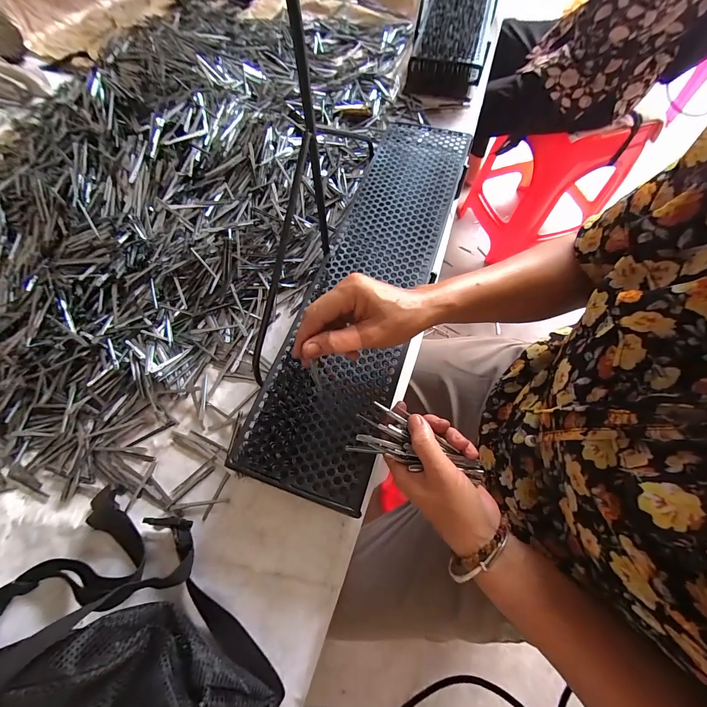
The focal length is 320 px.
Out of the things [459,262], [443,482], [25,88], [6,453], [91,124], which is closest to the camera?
[443,482]

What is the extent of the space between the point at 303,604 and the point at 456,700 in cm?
78.4

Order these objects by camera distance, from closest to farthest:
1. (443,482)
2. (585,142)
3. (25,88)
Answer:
1. (443,482)
2. (25,88)
3. (585,142)

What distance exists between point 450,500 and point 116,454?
1.297 feet

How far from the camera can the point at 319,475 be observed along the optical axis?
0.313 metres

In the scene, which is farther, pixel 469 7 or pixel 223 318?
pixel 469 7

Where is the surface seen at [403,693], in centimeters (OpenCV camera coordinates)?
(12.0, 80.9, 75.2)

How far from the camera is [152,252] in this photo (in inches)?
18.10

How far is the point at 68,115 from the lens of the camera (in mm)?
476

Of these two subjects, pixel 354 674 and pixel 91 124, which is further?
pixel 354 674

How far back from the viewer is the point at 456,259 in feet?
4.300

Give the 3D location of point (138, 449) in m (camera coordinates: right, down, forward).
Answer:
(-0.269, 0.120, 0.395)

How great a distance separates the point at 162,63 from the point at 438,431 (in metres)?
0.685

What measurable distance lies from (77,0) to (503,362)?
4.409ft

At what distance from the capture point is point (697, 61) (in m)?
0.724

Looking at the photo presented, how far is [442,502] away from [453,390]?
0.743ft

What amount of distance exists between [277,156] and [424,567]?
65.1cm

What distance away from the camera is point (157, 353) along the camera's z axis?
43.2 centimetres

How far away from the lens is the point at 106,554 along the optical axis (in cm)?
34.9

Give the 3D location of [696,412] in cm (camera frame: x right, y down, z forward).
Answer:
(20.5, 3.5, 18.8)

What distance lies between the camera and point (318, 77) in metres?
0.693

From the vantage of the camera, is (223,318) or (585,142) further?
(585,142)

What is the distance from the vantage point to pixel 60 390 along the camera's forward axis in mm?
412
